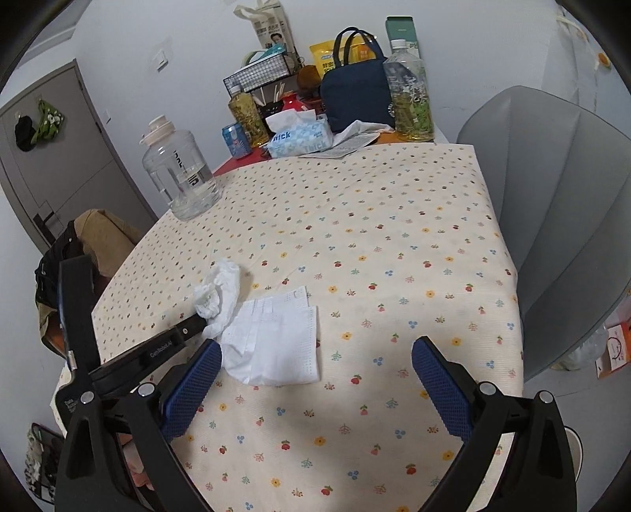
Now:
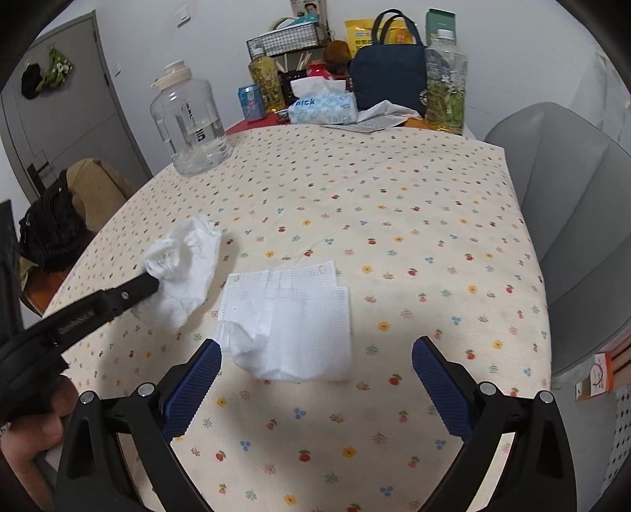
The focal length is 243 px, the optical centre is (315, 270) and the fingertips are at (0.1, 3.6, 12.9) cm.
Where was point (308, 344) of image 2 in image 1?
[284, 356]
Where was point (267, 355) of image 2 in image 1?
[253, 366]
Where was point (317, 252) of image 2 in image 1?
[292, 280]
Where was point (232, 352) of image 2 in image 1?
[227, 366]
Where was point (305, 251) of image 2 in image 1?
[283, 280]
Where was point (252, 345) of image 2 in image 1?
[241, 359]
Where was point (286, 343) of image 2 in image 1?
[267, 356]
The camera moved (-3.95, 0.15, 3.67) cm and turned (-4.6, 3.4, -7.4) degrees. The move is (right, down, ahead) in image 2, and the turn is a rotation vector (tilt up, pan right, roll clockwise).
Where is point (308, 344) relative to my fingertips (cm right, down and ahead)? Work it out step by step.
Match in image 1: (284, 356)
Lens distortion: small
Without the rotation = (284, 356) rotated by (4.6, -3.4, 7.4) degrees = (261, 330)
Shift in x = 261 − 308 = -47 px
Pixels from centre = 261 − 315 = -54 px
Depth = (focal length × move right − pixels from centre × move ahead) ÷ shift = (243 × (-3.95) − (-54) × 3.67) ÷ (-47) = (-959.85 − (-198.18)) ÷ (-47) = -761.67 ÷ (-47) = 16.2 cm
Right of the camera ≈ -0.5 cm
Down from the camera ≈ 5.2 cm
From the fingertips = (right, down, depth) − fingertips = (-0.5, 5.2, 16.2) − (0.1, 3.6, 12.9) = (-0.6, 1.6, 3.3) cm
Would closing now pinch that exact spot? no
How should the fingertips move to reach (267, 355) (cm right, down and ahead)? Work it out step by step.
Match in image 1: (253, 366)
Lens distortion: too large to triangulate
Depth by eye ≈ 14.6 cm
Right of the camera ≈ -3.0 cm
Down from the camera ≈ 5.4 cm
From the fingertips = (right, down, depth) − fingertips = (-3.0, 5.4, 14.6) − (0.1, 3.6, 12.9) = (-3.1, 1.8, 1.7) cm
Would closing now pinch that exact spot? no
